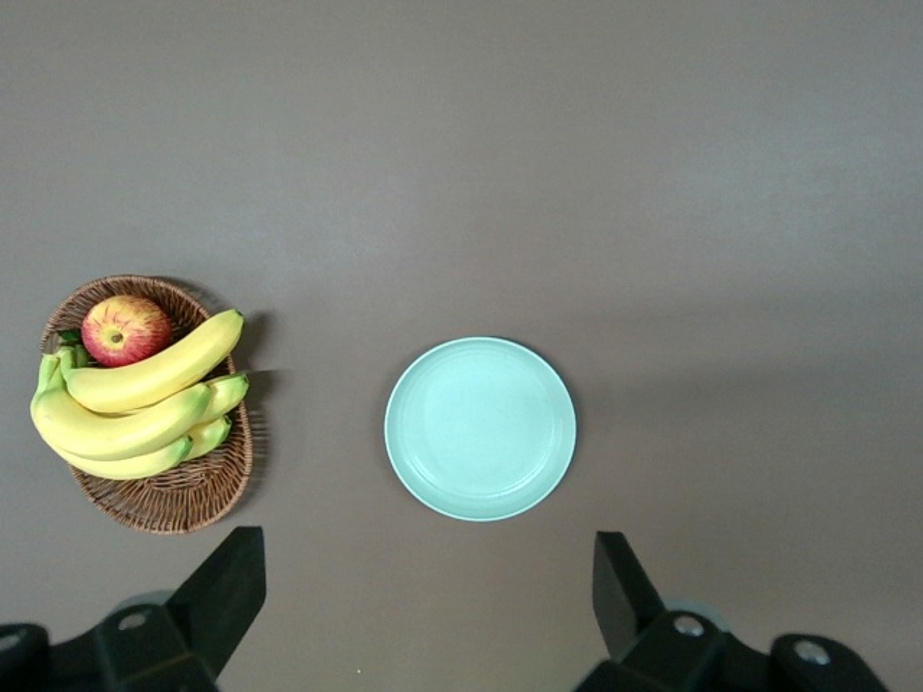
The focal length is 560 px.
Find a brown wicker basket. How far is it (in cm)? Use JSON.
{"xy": [191, 496], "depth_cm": 61.6}
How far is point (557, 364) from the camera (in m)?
0.59
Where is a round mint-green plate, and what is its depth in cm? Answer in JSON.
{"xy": [479, 417], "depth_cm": 60.0}
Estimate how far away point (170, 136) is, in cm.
56.7
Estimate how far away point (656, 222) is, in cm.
56.7
